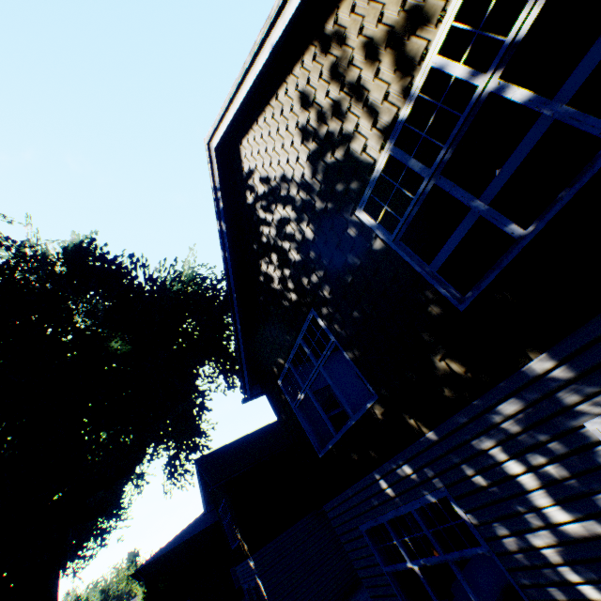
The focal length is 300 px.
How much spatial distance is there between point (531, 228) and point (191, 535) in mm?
40225

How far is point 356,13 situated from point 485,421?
5.32m

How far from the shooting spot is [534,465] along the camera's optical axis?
3.18 metres

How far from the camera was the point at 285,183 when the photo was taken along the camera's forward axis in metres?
5.88

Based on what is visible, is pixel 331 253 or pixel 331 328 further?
pixel 331 328

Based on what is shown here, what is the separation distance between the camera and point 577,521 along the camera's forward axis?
9.70 ft

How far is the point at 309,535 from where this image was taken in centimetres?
1490

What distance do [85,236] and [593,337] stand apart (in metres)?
26.2

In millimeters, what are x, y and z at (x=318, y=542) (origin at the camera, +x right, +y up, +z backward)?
(903, -11926, -14820)

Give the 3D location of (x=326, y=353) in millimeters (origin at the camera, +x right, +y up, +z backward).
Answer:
(507, -1042, -5902)

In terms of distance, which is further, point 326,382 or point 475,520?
point 326,382

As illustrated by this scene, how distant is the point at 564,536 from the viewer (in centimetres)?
308

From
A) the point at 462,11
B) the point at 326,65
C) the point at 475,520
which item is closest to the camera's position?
the point at 462,11

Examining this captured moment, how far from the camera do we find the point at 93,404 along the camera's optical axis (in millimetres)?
19781

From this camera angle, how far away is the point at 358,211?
4473 mm

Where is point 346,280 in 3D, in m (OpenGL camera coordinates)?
(0.76, 0.34, -5.00)

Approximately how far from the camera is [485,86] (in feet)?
9.52

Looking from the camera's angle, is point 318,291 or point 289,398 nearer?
point 318,291

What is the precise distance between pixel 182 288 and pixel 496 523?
24538 mm

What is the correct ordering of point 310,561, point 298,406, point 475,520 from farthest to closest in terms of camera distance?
point 310,561, point 298,406, point 475,520

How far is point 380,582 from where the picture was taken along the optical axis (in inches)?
231

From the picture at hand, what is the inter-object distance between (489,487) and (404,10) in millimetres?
5635

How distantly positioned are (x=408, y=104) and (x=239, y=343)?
22.1 feet
